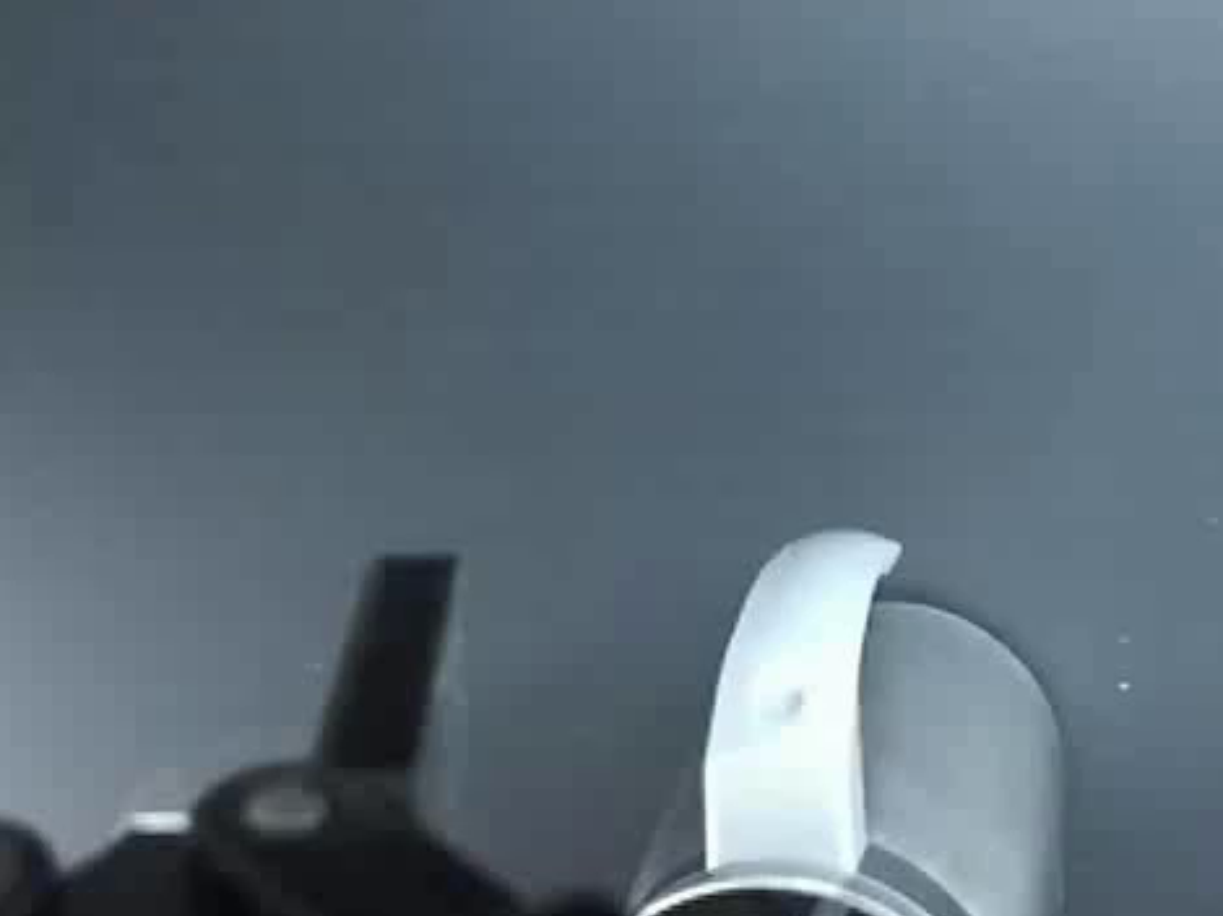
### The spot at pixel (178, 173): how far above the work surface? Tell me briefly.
Its height is 0.0 centimeters.

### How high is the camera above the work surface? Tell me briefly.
The camera is at 53.9 centimeters.

